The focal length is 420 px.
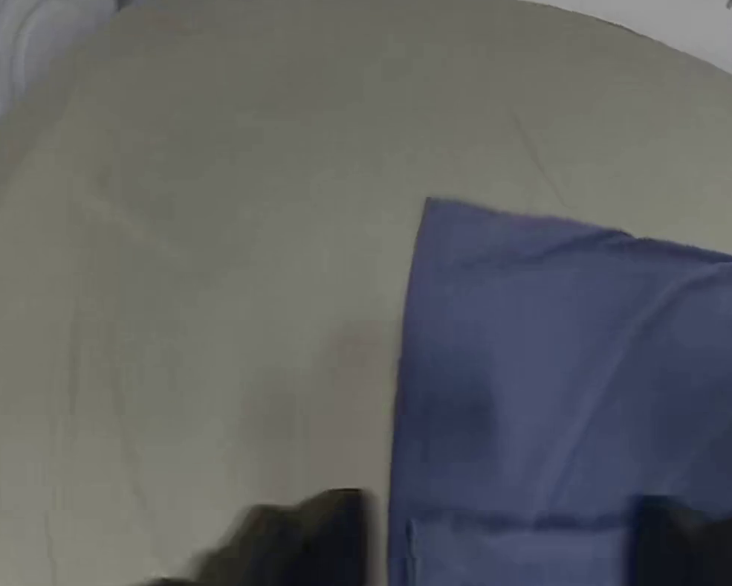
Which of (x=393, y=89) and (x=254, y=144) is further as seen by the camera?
(x=393, y=89)

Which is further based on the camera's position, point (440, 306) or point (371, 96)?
point (371, 96)

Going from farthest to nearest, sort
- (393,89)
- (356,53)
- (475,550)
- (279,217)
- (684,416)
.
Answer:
(356,53) > (393,89) > (279,217) > (475,550) > (684,416)

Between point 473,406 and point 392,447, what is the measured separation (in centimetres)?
5.5

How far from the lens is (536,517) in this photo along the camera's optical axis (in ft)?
0.659

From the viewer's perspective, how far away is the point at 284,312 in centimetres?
28.6

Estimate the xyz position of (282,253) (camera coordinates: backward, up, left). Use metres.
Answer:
(-0.315, 0.029, 0.063)

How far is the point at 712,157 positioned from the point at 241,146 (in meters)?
0.577

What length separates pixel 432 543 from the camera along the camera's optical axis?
20.1 centimetres

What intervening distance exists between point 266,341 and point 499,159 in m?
0.264

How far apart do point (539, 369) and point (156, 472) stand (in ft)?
0.821

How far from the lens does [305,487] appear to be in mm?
224

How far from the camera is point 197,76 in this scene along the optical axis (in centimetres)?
48.7

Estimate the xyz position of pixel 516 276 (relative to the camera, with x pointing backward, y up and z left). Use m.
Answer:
(-0.294, 0.013, -0.108)

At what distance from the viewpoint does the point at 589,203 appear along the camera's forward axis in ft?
1.125

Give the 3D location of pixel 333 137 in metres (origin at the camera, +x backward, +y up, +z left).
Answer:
(-0.393, 0.147, 0.037)

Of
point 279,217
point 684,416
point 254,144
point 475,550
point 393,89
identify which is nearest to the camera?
point 684,416

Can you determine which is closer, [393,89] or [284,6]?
[393,89]

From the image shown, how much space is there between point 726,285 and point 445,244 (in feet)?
0.709

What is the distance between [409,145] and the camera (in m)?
0.385

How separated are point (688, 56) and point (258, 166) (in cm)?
101.7

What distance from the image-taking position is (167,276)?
308 mm

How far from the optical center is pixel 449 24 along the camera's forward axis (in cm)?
60.1
